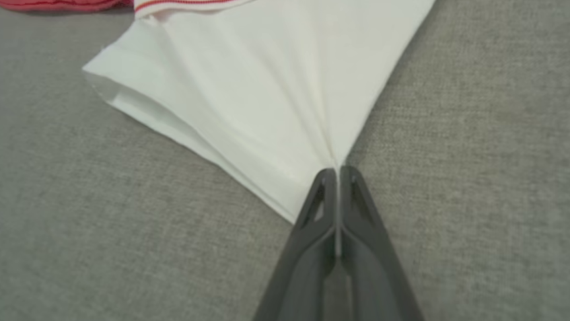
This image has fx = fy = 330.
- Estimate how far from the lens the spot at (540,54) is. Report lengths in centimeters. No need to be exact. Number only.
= 9
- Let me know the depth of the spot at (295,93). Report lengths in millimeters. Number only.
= 120
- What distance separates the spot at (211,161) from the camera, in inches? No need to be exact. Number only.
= 5
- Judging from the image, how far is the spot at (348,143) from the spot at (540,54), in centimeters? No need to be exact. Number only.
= 7
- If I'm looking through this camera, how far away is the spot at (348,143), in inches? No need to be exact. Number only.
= 4
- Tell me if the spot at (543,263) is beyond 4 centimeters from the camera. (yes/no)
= yes
